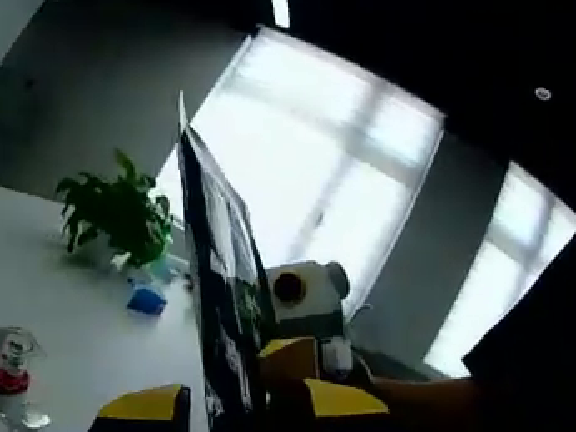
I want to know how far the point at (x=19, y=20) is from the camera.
About 200.7 centimetres
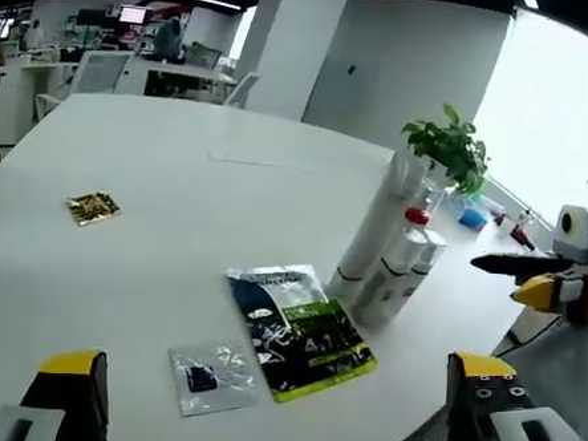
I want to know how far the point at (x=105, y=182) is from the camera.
About 36.3 centimetres
